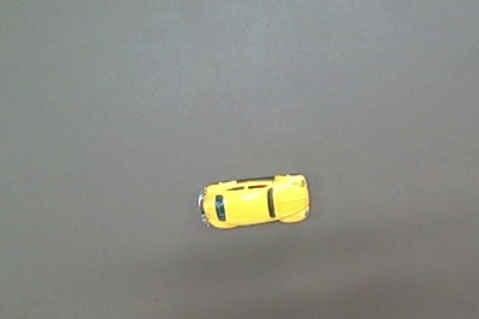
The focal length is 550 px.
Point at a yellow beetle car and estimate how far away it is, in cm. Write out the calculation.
Location: (230, 205)
Edges: (199, 206), (308, 197)
Apparent span = √((308 − 199)² + (206 − 197)²) = 109 px
Physical span ≈ 10.9 cm
Depth = focal length × physical span / apparent span = 550 × 10.9 / 109 = 55.0 cm
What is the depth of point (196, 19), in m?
0.52
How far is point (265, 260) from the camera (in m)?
0.57
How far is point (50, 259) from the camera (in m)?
0.56
